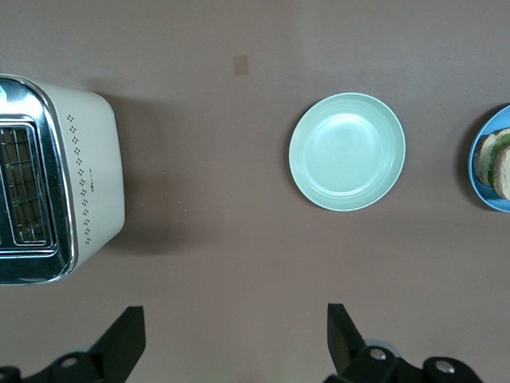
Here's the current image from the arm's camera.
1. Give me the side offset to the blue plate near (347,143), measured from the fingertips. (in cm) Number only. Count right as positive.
16.5
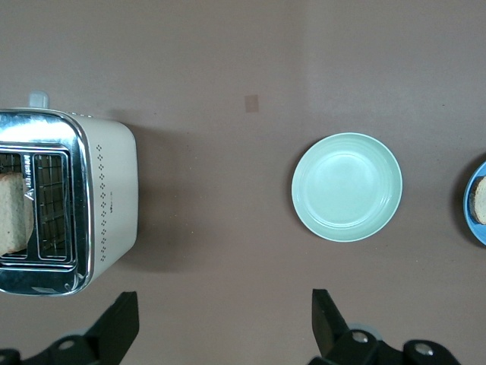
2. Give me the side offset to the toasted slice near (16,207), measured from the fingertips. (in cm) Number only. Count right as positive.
-28.7
